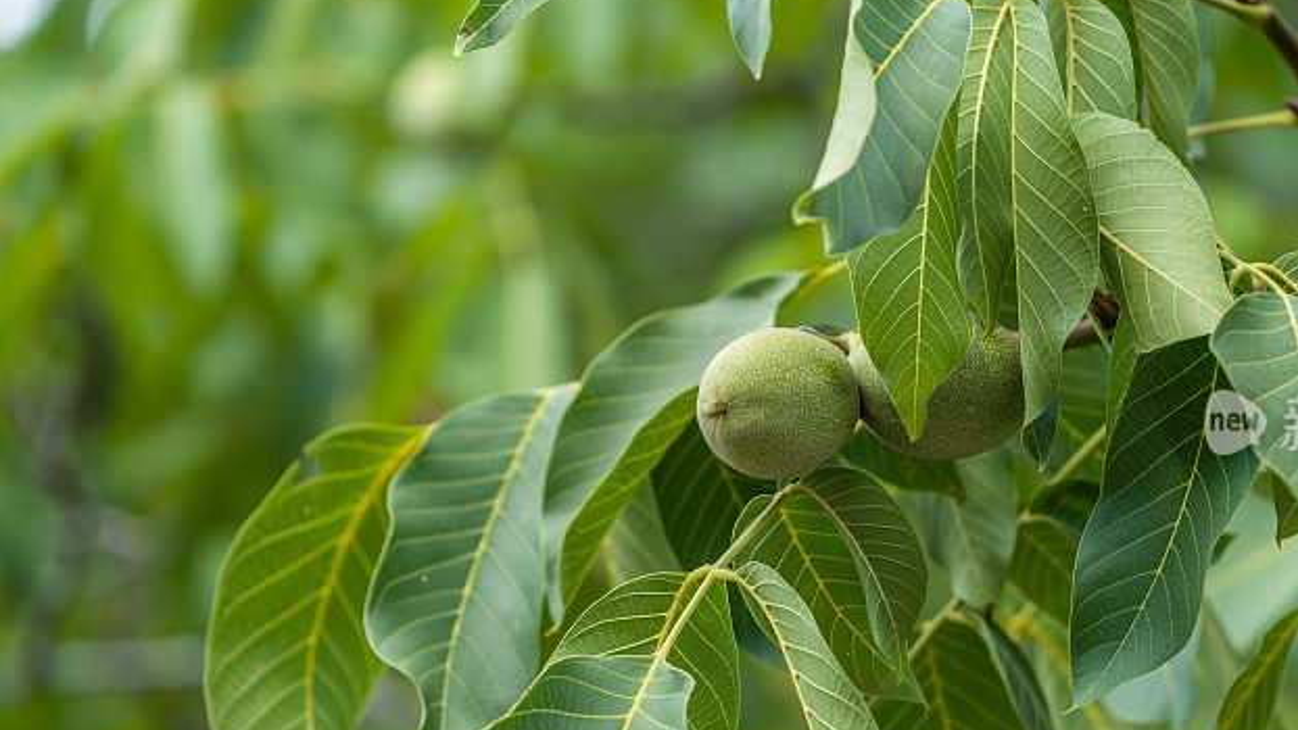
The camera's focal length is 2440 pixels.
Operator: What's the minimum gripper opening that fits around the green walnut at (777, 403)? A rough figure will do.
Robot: The breadth of the green walnut at (777, 403) is about 4cm.
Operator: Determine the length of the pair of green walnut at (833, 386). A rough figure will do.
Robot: Taking its longest dimension, the pair of green walnut at (833, 386) measures about 9cm.
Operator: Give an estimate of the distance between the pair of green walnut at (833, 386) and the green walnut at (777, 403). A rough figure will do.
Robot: The 3D distance between the pair of green walnut at (833, 386) and the green walnut at (777, 403) comes to 2cm.
